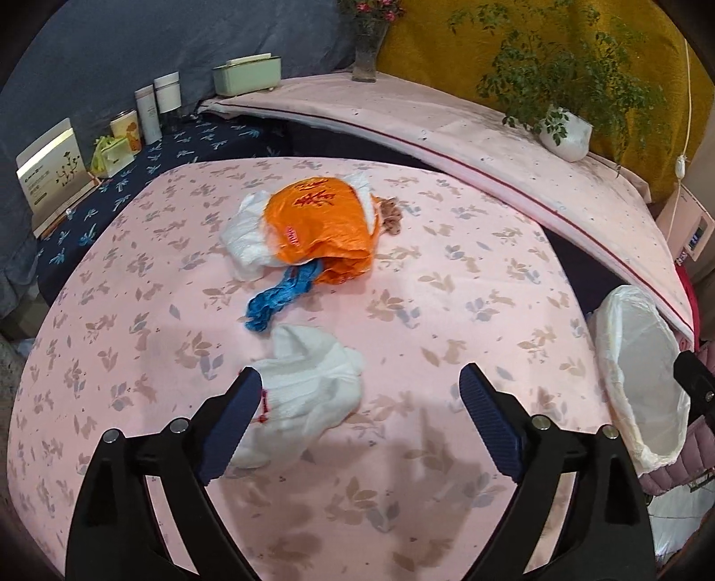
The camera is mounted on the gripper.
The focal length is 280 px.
[INFO] the spot at pixel (475,285) depth from viewpoint: 252 mm
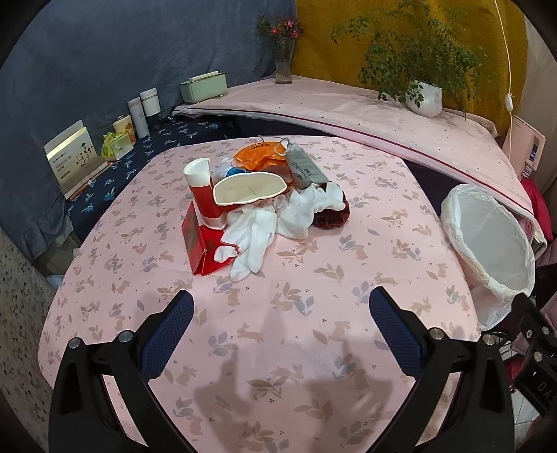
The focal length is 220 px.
[INFO] the spot at pixel (427,315) depth from viewpoint: 187 mm
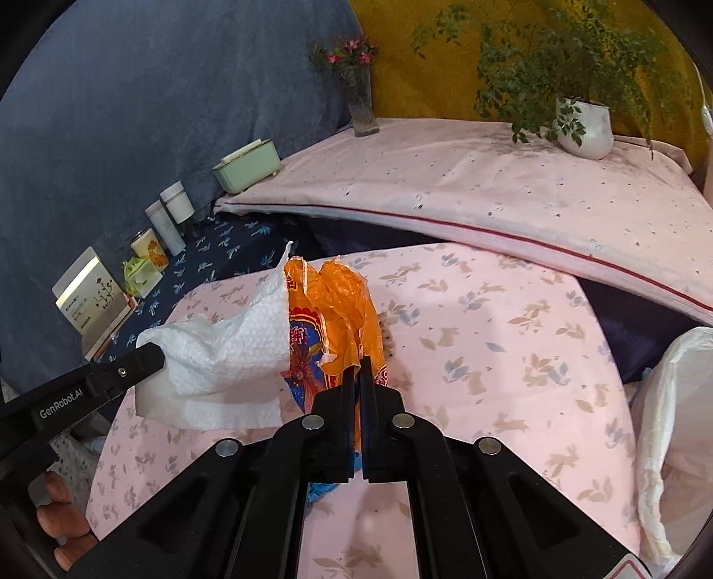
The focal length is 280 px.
[INFO] the spot at pixel (320,176) depth from viewpoint: 628 mm
